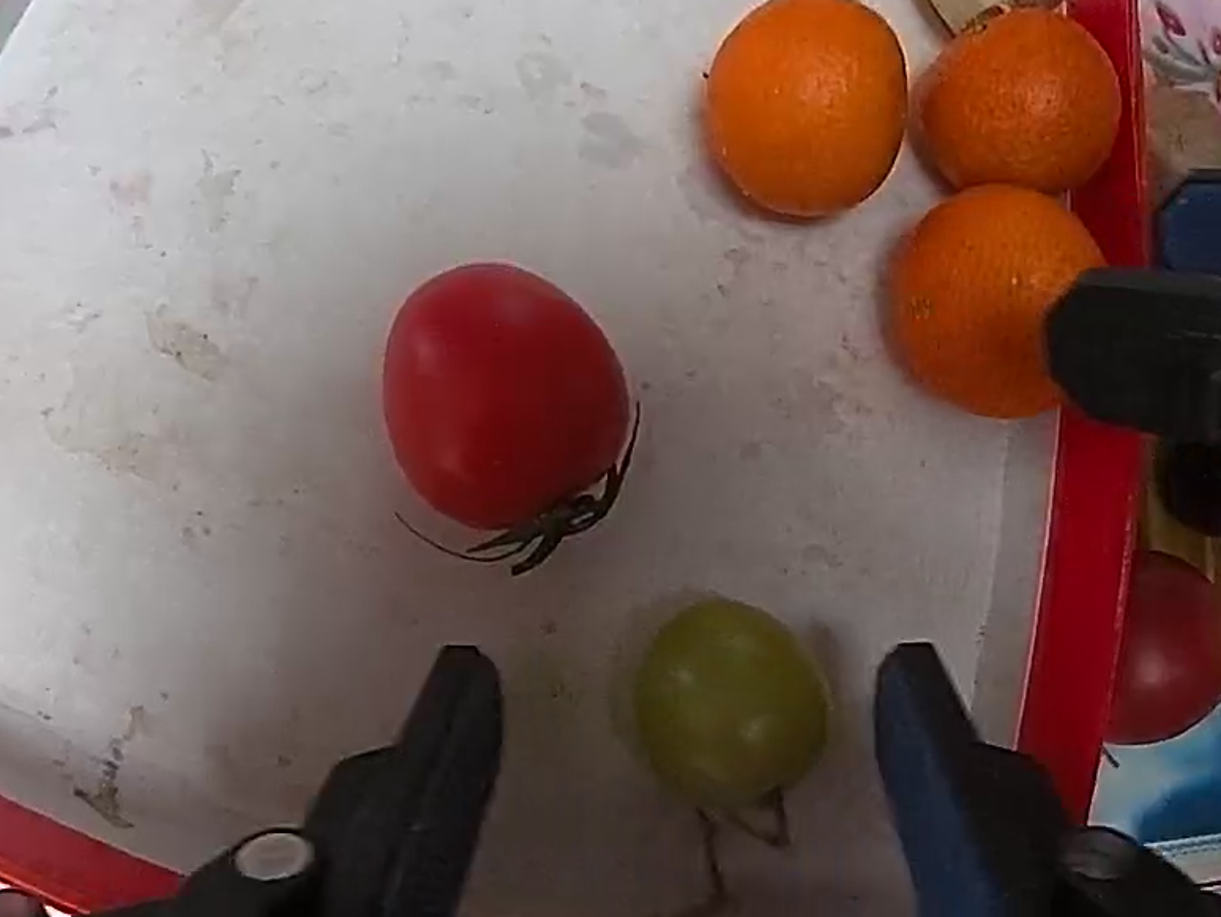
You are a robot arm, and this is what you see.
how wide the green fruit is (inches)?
about 1.0 in
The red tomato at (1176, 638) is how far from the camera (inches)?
about 5.3 in
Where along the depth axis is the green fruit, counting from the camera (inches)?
about 4.6 in
